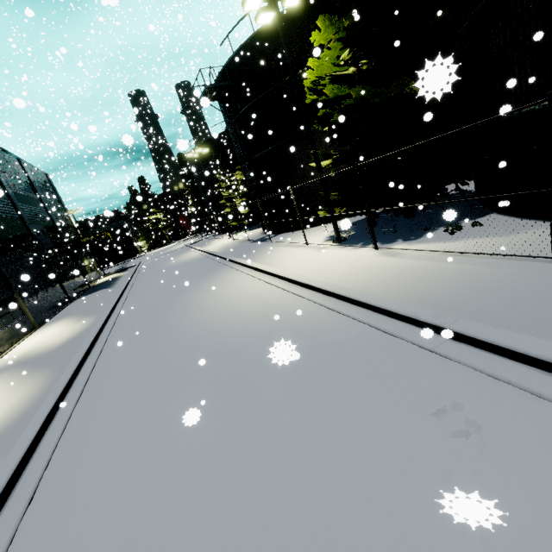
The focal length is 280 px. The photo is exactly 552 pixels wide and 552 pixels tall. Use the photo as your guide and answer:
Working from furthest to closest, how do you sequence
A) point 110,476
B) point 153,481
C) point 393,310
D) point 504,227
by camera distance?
point 504,227
point 393,310
point 110,476
point 153,481

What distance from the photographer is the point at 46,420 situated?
622cm

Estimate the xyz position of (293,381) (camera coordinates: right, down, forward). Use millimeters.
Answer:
(319, 1908, 4984)

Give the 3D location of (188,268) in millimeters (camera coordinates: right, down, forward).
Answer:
(-6938, -581, 21875)

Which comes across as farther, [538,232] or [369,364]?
[538,232]

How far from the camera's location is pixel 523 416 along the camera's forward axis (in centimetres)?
312

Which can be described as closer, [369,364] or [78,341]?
[369,364]

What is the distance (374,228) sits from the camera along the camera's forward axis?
1346 cm

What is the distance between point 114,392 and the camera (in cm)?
682

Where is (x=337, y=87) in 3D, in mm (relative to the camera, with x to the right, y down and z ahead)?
(2255, -6892, 10094)

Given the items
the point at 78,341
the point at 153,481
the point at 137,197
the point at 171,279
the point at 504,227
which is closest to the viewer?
the point at 153,481

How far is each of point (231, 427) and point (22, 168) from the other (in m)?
38.3

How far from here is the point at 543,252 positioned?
20.1 ft

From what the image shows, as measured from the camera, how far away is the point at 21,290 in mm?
18328

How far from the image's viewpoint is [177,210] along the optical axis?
227 feet

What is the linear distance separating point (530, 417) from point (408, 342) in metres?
1.94

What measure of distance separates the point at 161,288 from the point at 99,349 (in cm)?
795

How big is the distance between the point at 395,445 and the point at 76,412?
7.05m

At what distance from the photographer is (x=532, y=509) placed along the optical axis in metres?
2.38

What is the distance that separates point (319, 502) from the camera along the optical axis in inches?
117

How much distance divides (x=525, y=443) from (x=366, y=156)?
9517 mm

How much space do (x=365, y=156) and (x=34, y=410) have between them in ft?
43.3
